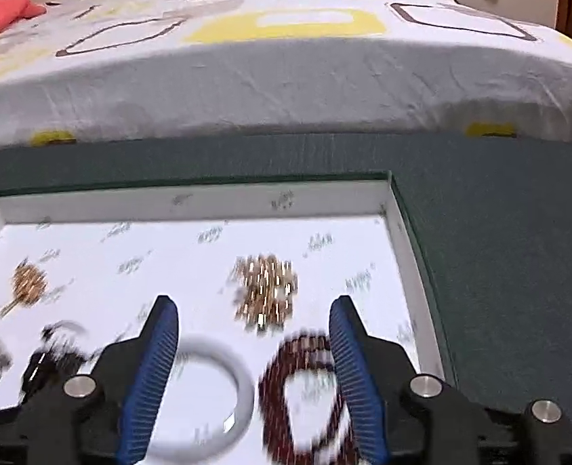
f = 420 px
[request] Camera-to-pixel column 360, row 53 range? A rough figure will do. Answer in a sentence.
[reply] Measured from the camera, pixel column 360, row 53 is 0.43 m away.
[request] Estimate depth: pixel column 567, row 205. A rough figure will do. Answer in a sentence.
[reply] The depth of pixel column 567, row 205 is 0.31 m.
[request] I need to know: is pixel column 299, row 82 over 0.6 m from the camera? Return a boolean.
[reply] false
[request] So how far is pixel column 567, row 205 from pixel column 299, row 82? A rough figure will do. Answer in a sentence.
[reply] Going straight from pixel column 567, row 205 to pixel column 299, row 82 covers 0.31 m.
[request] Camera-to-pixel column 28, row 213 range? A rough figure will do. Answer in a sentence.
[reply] In this image, the depth of pixel column 28, row 213 is roughly 0.30 m.
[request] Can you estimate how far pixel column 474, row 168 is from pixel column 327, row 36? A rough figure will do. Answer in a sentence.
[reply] The Euclidean distance from pixel column 327, row 36 to pixel column 474, row 168 measures 0.22 m.
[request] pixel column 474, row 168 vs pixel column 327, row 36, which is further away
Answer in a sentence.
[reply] Between pixel column 474, row 168 and pixel column 327, row 36, the one lying at greater depth is pixel column 327, row 36.
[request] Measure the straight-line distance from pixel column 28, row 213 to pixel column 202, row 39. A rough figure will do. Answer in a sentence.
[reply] The distance of pixel column 28, row 213 from pixel column 202, row 39 is about 0.31 m.
